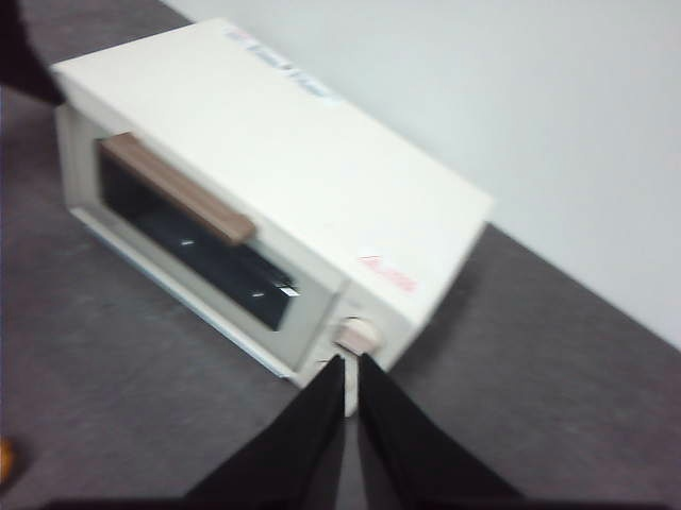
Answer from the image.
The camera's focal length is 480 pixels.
the table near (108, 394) camera distance (centimetres): 43.5
the whole oven observed depth (centimetres): 38.5
object width the whole oven (centimetres): 35.7
the whole oven near (267, 181) to the table dist (centimetres): 24.5
